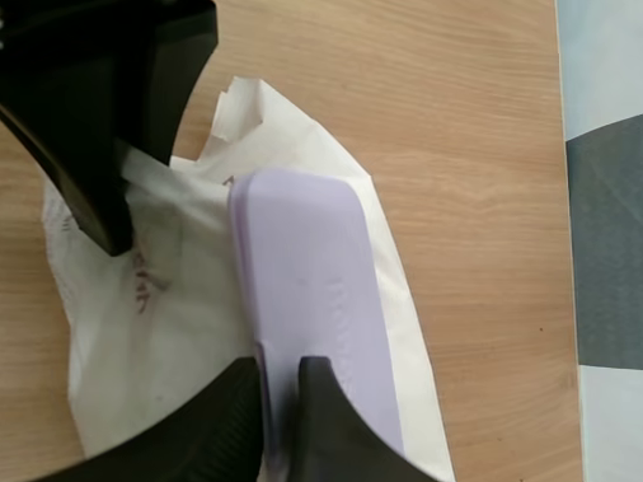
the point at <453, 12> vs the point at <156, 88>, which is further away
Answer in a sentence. That would be the point at <453, 12>.
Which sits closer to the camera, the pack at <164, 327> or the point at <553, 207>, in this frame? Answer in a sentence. It looks like the pack at <164, 327> is nearer.
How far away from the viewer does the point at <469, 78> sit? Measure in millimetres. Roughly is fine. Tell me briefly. Close to 293 mm.
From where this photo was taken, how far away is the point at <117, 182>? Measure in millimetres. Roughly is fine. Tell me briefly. Roughly 135 mm.
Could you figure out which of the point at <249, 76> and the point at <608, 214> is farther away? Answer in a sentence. That's the point at <608, 214>.
